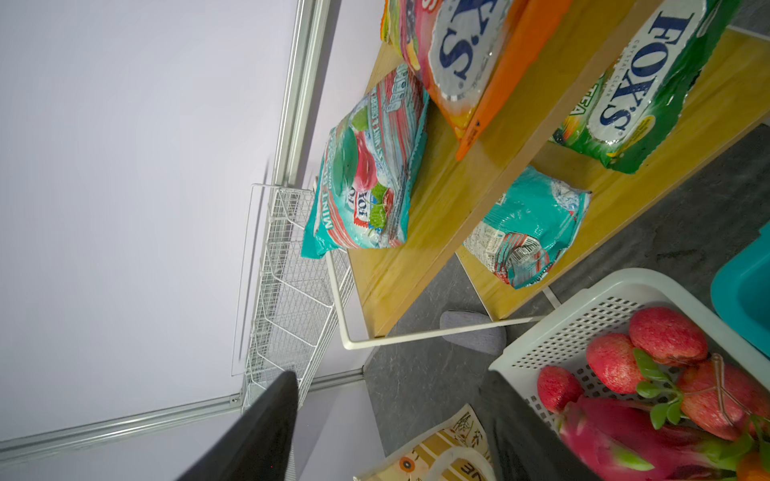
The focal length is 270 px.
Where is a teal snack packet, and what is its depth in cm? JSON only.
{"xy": [522, 237], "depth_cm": 28.3}
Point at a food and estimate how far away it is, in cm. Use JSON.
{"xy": [664, 333], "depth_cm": 27.3}
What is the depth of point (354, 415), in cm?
94.1
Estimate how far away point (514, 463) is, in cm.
7.8
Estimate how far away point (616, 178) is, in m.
0.232
